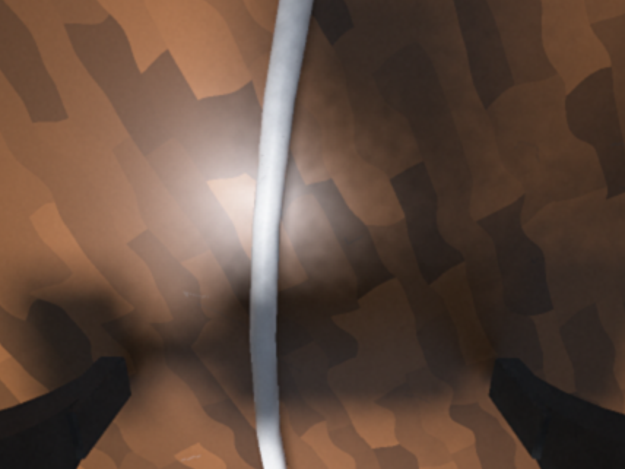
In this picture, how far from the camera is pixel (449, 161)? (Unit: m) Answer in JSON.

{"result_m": 0.080}

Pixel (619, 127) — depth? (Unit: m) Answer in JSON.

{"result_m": 0.079}

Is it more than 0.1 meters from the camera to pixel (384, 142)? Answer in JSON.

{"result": false}

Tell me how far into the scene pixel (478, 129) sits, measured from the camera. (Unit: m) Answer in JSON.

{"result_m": 0.079}

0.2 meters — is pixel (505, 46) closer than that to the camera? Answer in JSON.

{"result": true}

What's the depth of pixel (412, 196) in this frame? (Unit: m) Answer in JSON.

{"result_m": 0.082}

